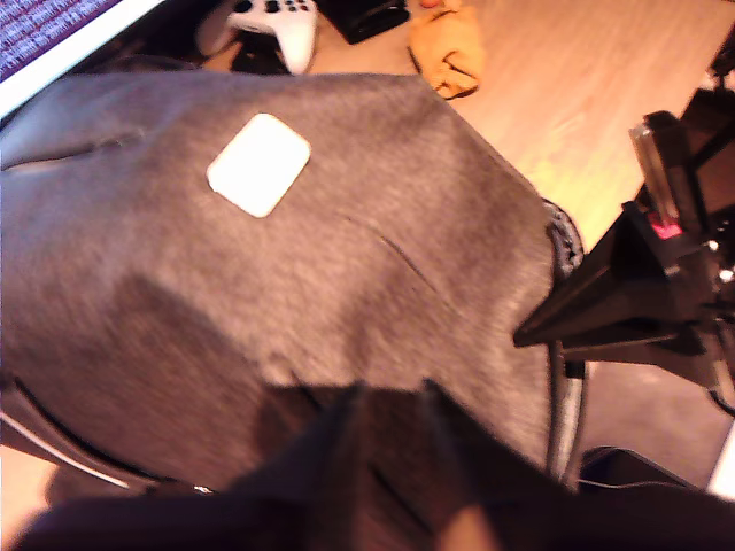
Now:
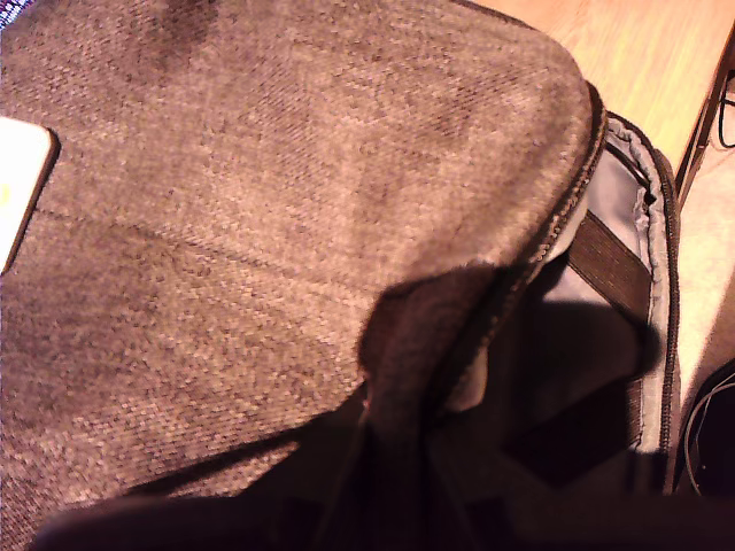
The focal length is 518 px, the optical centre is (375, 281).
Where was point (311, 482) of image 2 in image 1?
on the gripper
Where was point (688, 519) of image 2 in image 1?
on the gripper
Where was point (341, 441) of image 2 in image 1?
on the gripper
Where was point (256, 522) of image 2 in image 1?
on the gripper
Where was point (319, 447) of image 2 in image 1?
on the gripper
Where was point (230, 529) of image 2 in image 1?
on the gripper
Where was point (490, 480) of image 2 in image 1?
on the gripper
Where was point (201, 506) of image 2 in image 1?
on the gripper
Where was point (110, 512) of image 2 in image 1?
on the gripper
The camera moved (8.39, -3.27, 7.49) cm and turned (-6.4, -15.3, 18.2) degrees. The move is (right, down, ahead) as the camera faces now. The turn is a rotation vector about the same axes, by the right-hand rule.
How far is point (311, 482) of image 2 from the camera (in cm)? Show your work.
Same point in image 1: it moves with the camera, so can't triangulate
Depth by eye ≈ 8.3 cm
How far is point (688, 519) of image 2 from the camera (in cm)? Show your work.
Same point in image 1: it moves with the camera, so can't triangulate
Depth by eye ≈ 5.4 cm
